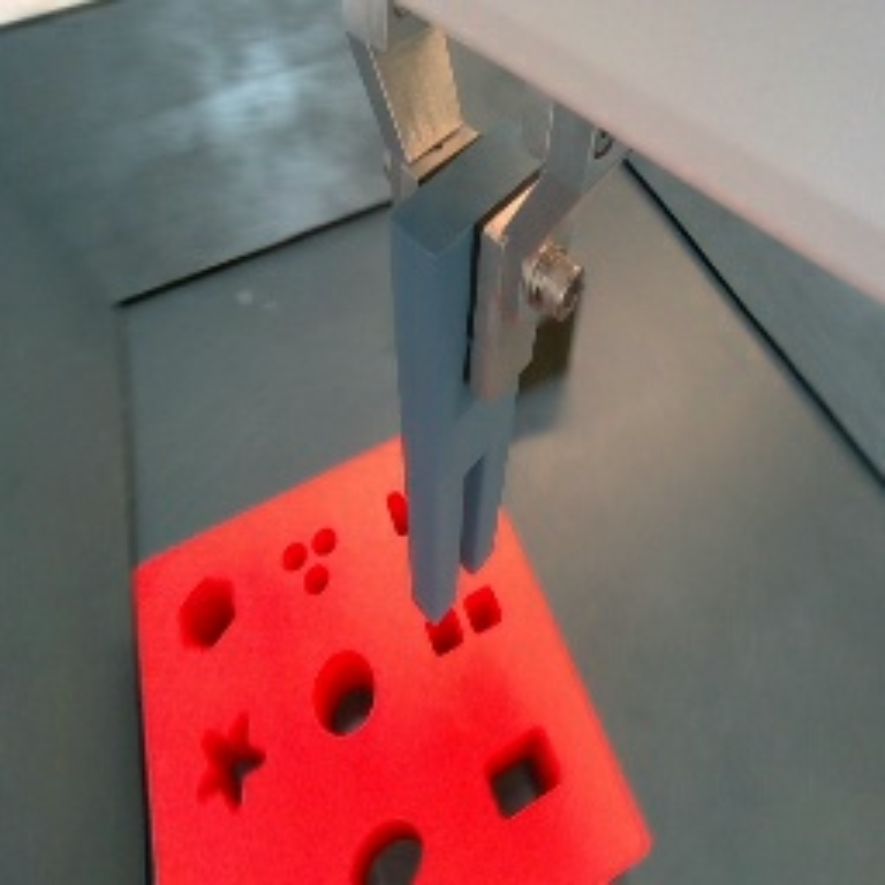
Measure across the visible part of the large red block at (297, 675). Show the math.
Physical size: about 24.5 cm
Edges: (142, 686), (570, 658)
Size in pixels = sqrt((570 - 142)^2 + (686 - 658)^2) = 429 px
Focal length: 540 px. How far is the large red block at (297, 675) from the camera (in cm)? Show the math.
Depth = focal length * physical size / size in pixels = 540 * 24.5 / 429 = 30.8 cm
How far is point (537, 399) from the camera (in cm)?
45.1
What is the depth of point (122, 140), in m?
0.495
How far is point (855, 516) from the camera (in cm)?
38.9
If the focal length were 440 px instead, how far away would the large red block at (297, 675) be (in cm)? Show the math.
Depth = focal length * physical size / size in pixels = 440 * 24.5 / 429 = 25.1 cm
